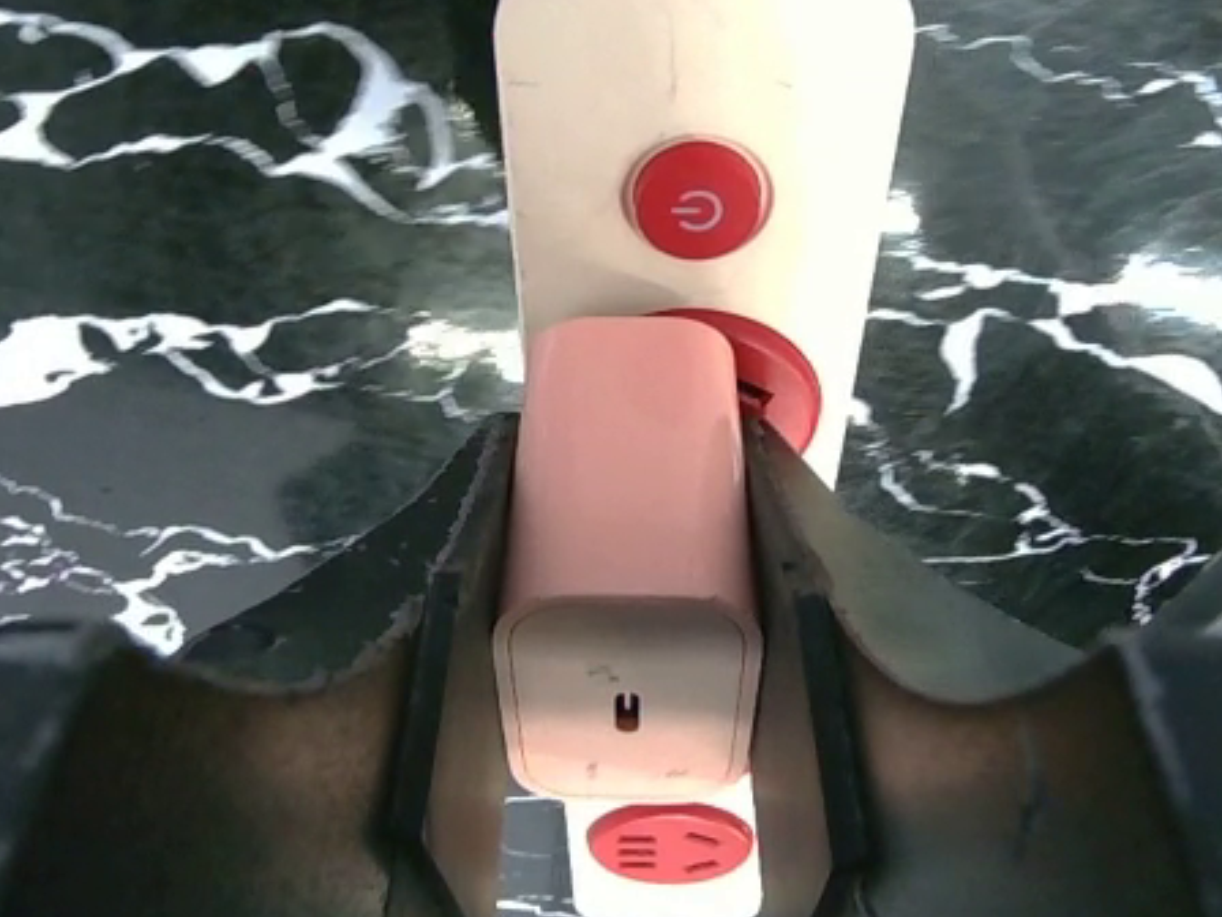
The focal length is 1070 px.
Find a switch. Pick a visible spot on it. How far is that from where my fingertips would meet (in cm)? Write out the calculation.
Where the fingertips would meet: pixel (625, 446), depth ≈ 14.9 cm
Switch: pixel (696, 197), depth ≈ 12.5 cm
Ahead = object depth - fingertip depth = 12.5 - 14.9 = -2.4 cm
Right of the fingertips ≈ 0.9 cm
Down from the fingertips ≈ -3.2 cm
Distance = sqrt(ahead^2 + right^2 + down^2) = sqrt((-2.4)^2 + 0.9^2 + (-3.2)^2) = 4.1 cm
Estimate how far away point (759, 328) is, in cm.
13.8
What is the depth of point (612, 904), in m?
0.20
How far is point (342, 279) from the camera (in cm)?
17.1
